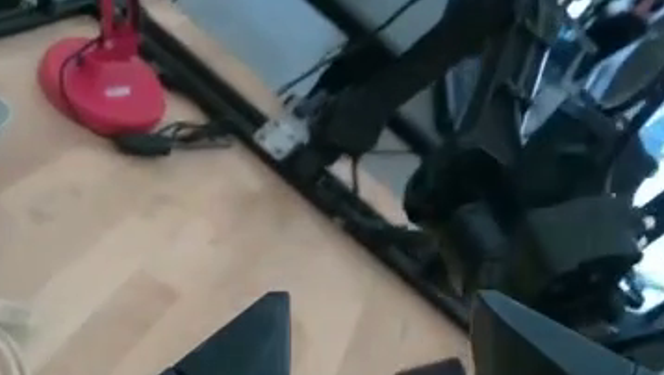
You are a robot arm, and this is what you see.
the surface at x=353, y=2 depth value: 1.078 m
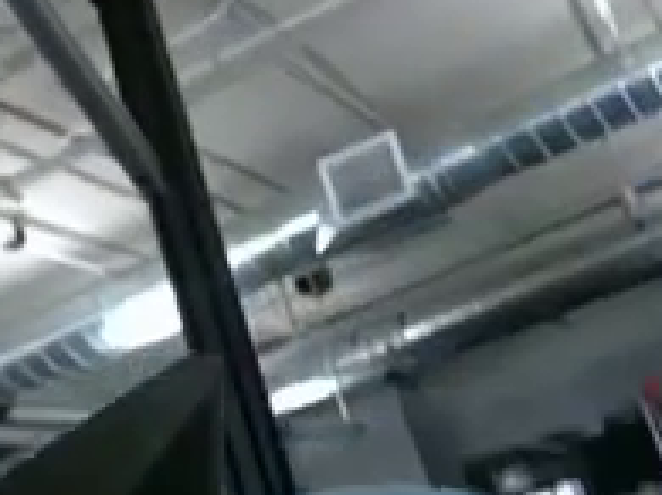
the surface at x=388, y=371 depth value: 5.563 m
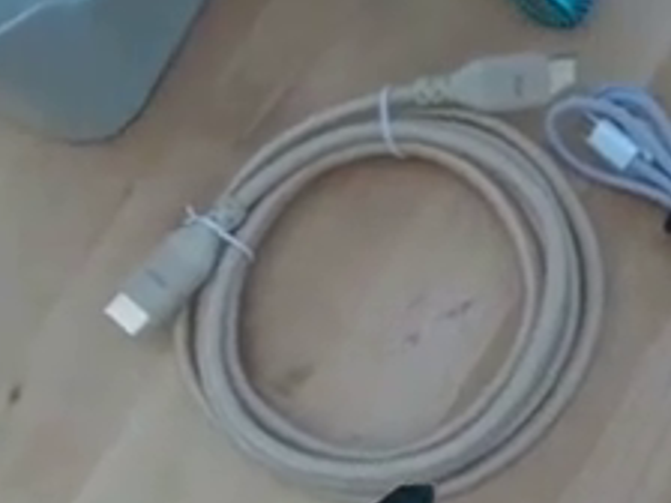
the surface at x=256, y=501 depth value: 0.325 m
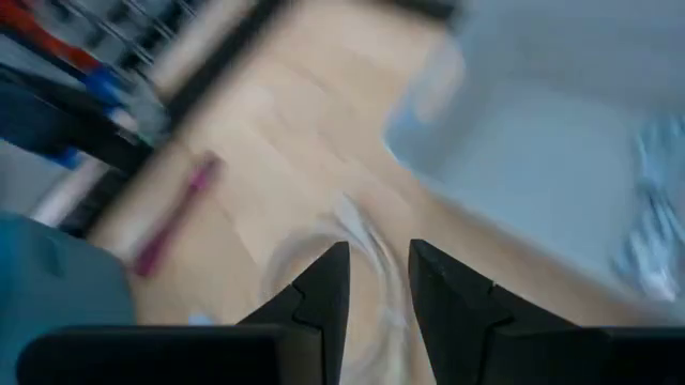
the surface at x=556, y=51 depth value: 0.244 m
